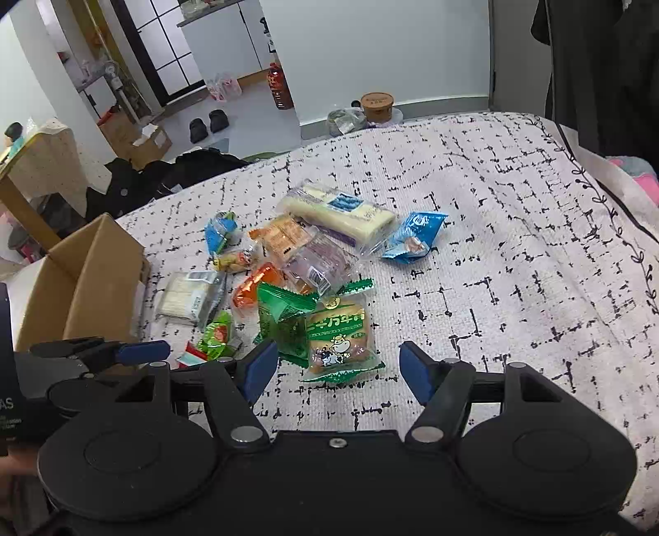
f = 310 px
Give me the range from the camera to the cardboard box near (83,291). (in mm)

Maybe 226 mm.

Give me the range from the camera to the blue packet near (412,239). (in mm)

Maybe 244 mm.

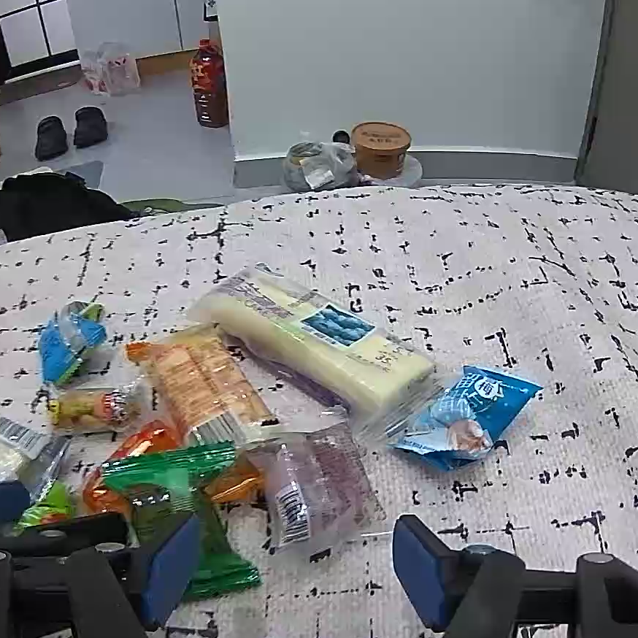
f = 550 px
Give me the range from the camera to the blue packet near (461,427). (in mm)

Maybe 215 mm.

